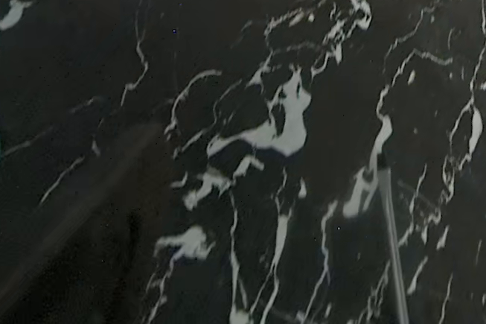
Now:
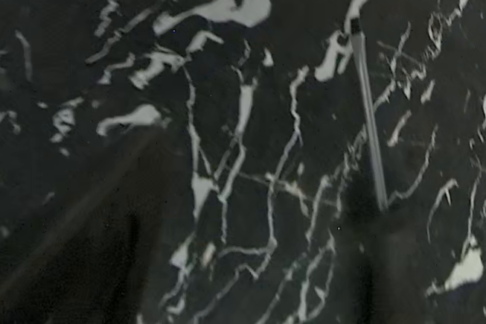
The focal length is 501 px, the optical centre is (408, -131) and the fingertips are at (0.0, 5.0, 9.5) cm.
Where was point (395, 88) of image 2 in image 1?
[413, 231]
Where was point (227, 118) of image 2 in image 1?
[264, 248]
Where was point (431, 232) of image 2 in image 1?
out of view
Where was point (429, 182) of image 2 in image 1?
out of view
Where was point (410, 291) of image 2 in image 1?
out of view
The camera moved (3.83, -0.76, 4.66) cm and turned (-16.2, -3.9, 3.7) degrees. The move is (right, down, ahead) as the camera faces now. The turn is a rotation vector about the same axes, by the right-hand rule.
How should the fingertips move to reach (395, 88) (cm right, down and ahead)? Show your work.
Same point in image 1: (413, 231)
Lens distortion: small
With the camera's turn undone = (413, 231) rotated by (16.2, 3.9, -3.7) degrees = (460, 47)
Disparity in x = 460 - 395 = 65 px
Pixels from centre = 460 - 408 = 52 px
Depth = (focal length * move right - pixels from centre * move ahead) / disparity = (501 * 3.83 - 52 * 4.66) / 65 = (1918.83 - 242.32) / 65 = 1676.51 / 65 = 25.8 cm
Right of the camera: about -0.7 cm
Down from the camera: about 10.6 cm
From the fingertips = (right, down, depth) - fingertips = (-0.7, 10.6, 25.8) - (0.0, 5.0, 9.5) = (-0.7, 5.6, 16.3) cm
Would the fingertips close on that exact spot? no
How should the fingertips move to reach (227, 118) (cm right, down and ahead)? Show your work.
Same point in image 1: (264, 248)
Lens distortion: small
With the camera's turn undone = (264, 248) rotated by (16.2, 3.9, -3.7) degrees = (335, 63)
Disparity in x = 335 - 227 = 108 px
Pixels from centre = 335 - 408 = -73 px
Depth = (focal length * move right - pixels from centre * move ahead) / disparity = (501 * 3.83 - (-73) * 4.66) / 108 = (1918.83 - (-340.18)) / 108 = 2259.01 / 108 = 20.9 cm
Right of the camera: about -7.6 cm
Down from the camera: about 9.7 cm
From the fingertips = (right, down, depth) - fingertips = (-7.6, 9.7, 20.9) - (0.0, 5.0, 9.5) = (-7.6, 4.7, 11.4) cm
Would the fingertips close on that exact spot? no
